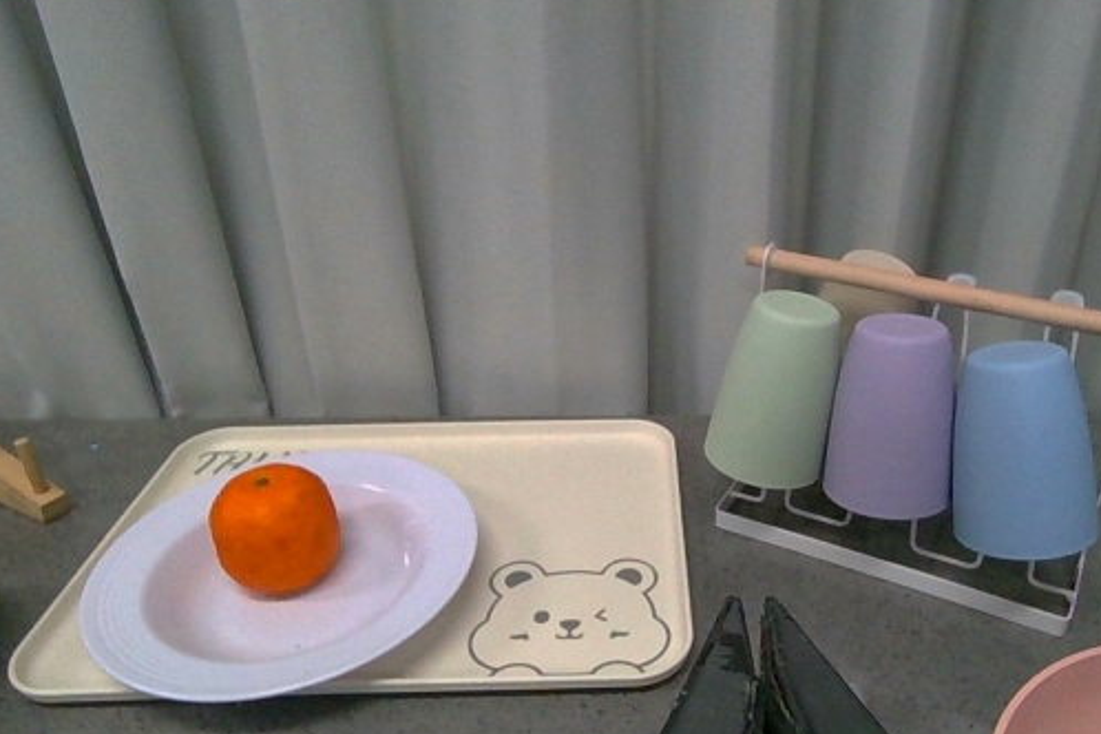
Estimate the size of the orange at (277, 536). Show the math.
True size ~ 7.8 cm
Edges: (255, 467), (296, 591)
Apparent size = sqrt((296 - 255)**2 + (591 - 467)**2) = 131 px
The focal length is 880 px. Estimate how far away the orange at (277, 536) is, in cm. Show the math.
Depth = focal length * true size / apparent size = 880 * 7.8 / 131 = 52.4 cm
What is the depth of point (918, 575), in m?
0.55
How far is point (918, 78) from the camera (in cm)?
62.0
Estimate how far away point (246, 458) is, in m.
0.69
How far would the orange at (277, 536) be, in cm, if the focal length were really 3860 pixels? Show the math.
Depth = focal length * true size / apparent size = 3860 * 7.8 / 131 = 229.8 cm
